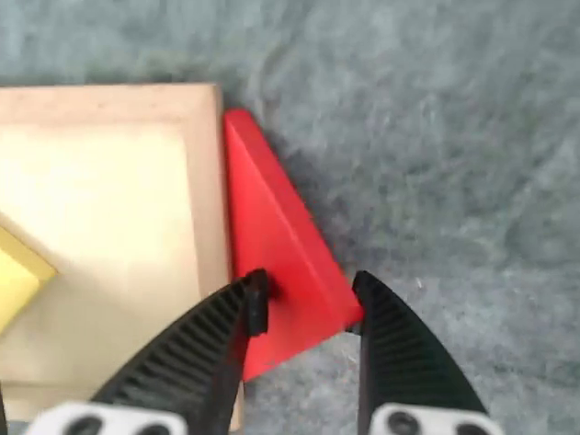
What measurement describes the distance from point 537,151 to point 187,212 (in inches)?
4.31

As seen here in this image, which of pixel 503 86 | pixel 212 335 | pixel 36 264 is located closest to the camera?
pixel 212 335

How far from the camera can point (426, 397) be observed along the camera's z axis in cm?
8.0

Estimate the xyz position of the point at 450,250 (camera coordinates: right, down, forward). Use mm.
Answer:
(53, 11, 135)

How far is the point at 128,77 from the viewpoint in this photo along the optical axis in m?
0.12

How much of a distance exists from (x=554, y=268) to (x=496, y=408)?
6.0cm

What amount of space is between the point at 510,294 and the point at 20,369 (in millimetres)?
187

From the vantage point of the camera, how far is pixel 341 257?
0.456 feet

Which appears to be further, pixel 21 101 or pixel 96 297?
pixel 96 297

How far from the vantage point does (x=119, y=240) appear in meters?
0.14

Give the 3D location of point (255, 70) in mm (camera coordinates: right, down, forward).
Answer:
(-10, -43, 121)

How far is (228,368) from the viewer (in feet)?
0.30

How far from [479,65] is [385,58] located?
0.03m

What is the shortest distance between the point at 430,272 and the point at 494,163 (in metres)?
0.04

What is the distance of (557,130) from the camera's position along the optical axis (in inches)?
4.69

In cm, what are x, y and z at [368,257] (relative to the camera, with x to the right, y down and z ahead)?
(2.6, 1.4, 13.8)

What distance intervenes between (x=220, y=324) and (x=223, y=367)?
0.01m

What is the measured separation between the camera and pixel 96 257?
147 millimetres

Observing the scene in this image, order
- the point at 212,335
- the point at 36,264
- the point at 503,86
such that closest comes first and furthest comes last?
the point at 212,335
the point at 503,86
the point at 36,264

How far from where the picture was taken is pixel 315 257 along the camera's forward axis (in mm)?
108

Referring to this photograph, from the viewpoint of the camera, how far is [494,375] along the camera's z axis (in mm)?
150

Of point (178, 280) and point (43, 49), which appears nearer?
point (43, 49)
